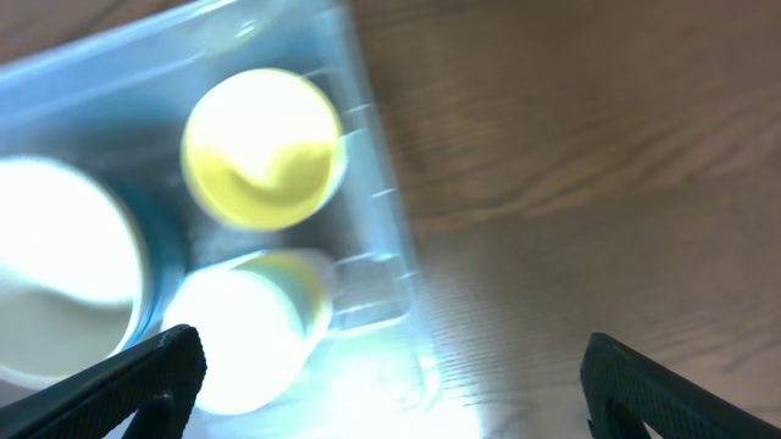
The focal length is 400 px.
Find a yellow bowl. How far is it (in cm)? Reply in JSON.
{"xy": [264, 157], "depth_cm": 34.1}
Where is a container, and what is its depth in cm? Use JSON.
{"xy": [99, 98], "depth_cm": 37.0}
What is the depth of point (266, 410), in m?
0.388
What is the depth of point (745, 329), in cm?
35.1
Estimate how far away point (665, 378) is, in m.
0.072
